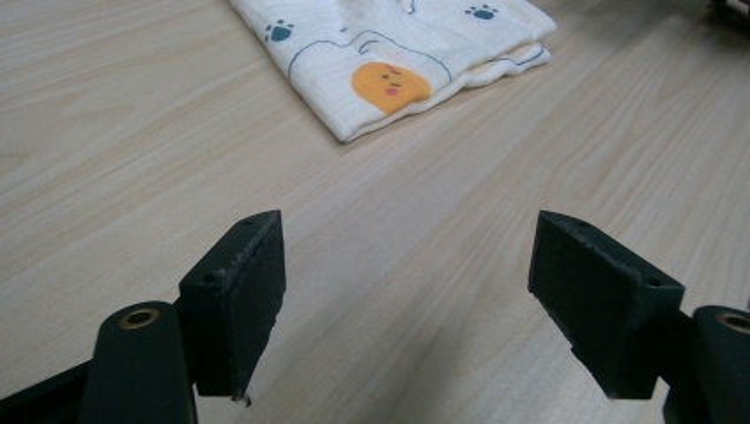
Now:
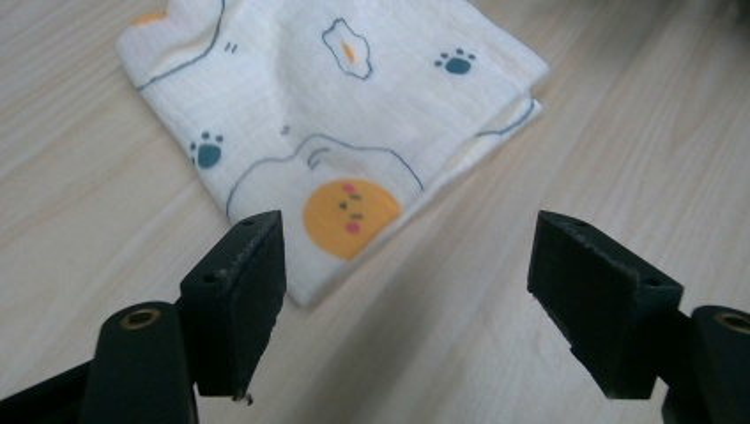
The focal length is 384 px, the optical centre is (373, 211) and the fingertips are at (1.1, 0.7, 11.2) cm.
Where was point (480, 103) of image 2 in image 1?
[500, 36]
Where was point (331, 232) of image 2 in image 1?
[373, 90]
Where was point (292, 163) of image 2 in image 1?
[346, 49]
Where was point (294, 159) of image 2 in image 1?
[348, 47]
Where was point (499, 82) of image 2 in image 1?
[516, 26]
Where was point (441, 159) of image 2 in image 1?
[468, 61]
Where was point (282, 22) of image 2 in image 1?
out of view
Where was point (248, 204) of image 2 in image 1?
[309, 63]
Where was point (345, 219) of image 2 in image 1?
[386, 85]
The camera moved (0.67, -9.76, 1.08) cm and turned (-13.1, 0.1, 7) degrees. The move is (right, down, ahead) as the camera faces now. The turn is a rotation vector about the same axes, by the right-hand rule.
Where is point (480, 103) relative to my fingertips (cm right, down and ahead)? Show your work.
Match in image 1: (500, 36)
Lens distortion: small
Corrected for the turn = (500, 36) rotated by (13.1, -0.1, -7) degrees = (487, -102)
Parallax in y = -102 - 103 = -205 px
Pixels from centre = -102 - 211 = -313 px
Depth = (focal length · move down - pixels from centre · move ahead) / parallax = (384 · (-9.76) - (-313) · 1.08) / (-205) = (-3747.84 - (-338.04)) / (-205) = -3409.8 / (-205) = 16.6 cm
Right of the camera = (x - centre x) · depth / focal length = (480 - 373) · 16.6 / 384 = 4.6 cm
Down from the camera = (y - centre y) · depth / focal length = (103 - 211) · 16.6 / 384 = -4.7 cm
From the fingertips = (right, down, depth) - fingertips = (4.6, -4.7, 16.6) - (1.1, 0.7, 11.2) = (3.5, -5.4, 5.4) cm
Is that point where the fingertips would close? no
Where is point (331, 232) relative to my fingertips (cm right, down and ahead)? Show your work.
Match in image 1: (373, 90)
Lens distortion: small
Corrected for the turn = (373, 90) rotated by (13.1, -0.1, -7) degrees = (350, -15)
Parallax in y = -15 - 232 = -247 px
Pixels from centre = -15 - 211 = -226 px
Depth = (focal length · move down - pixels from centre · move ahead) / parallax = (384 · (-9.76) - (-226) · 1.08) / (-247) = (-3747.84 - (-244.08)) / (-247) = -3503.76 / (-247) = 14.2 cm
Right of the camera = (x - centre x) · depth / focal length = (331 - 373) · 14.2 / 384 = -1.6 cm
Down from the camera = (y - centre y) · depth / focal length = (232 - 211) · 14.2 / 384 = 0.8 cm
From the fingertips = (right, down, depth) - fingertips = (-1.6, 0.8, 14.2) - (1.1, 0.7, 11.2) = (-2.7, 0.1, 3.0) cm
Is that point where the fingertips would close? no
